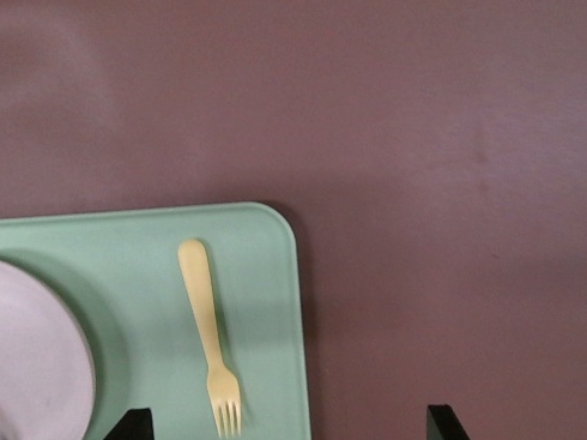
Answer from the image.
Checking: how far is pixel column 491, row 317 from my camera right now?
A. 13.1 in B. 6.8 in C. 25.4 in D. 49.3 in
A
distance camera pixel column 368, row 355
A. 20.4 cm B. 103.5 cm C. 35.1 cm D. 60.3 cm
C
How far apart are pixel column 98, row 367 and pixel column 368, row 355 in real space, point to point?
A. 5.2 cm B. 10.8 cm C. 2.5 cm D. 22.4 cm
D
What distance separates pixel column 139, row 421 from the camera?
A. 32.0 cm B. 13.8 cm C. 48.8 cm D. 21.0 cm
B
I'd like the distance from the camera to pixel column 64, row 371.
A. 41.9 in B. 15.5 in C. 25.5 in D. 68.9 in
B
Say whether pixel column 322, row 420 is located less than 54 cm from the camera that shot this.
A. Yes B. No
A
